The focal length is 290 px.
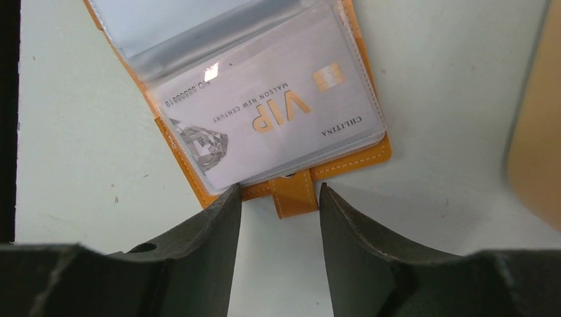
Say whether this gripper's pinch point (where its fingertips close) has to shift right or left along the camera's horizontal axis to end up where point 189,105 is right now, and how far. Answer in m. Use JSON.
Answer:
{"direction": "left", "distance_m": 0.040}

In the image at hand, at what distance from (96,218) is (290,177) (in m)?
0.117

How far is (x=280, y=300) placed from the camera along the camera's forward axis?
18.3 centimetres

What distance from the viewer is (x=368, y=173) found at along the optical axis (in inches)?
5.87

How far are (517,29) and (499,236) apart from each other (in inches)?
4.33

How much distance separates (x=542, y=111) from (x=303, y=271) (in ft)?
0.480

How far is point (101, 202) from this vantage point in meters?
0.160

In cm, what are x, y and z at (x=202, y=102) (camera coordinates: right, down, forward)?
(-3.6, -2.5, 12.7)

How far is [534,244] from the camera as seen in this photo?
16.2 cm

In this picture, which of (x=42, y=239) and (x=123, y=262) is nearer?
(x=123, y=262)

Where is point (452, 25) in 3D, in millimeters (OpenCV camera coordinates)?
(74, -58, 123)

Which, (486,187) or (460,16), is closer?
(460,16)

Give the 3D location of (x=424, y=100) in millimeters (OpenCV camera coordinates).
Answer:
(67, -28, 135)

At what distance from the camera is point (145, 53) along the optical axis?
4.86 inches

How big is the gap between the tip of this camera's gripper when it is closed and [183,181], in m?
0.052

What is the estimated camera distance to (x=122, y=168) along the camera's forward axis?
152mm

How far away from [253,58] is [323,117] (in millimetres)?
40

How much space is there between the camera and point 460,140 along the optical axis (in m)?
0.141

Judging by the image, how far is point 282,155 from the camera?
0.434 ft

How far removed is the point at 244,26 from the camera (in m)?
0.117

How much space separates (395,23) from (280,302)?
0.171 metres

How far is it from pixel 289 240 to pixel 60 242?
13.9 centimetres

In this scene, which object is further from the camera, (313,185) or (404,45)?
(313,185)

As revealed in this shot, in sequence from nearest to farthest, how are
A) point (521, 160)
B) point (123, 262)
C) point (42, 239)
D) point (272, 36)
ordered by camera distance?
point (123, 262), point (272, 36), point (521, 160), point (42, 239)

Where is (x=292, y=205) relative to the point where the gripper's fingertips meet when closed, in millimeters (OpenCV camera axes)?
(6, 8, -1)

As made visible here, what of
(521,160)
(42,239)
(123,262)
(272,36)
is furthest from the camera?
(42,239)

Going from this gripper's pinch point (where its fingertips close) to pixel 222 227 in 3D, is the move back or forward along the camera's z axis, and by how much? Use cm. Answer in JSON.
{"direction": "back", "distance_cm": 5.1}
